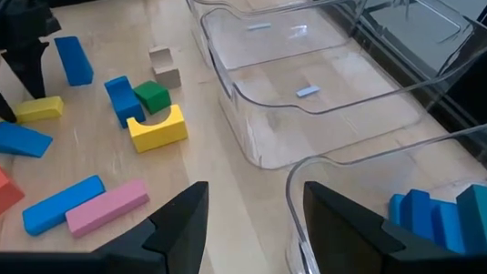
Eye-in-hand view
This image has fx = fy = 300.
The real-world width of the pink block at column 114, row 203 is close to 2.6 centimetres.
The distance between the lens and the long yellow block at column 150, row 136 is 32.4 centimetres.
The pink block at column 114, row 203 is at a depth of 28.3 centimetres.
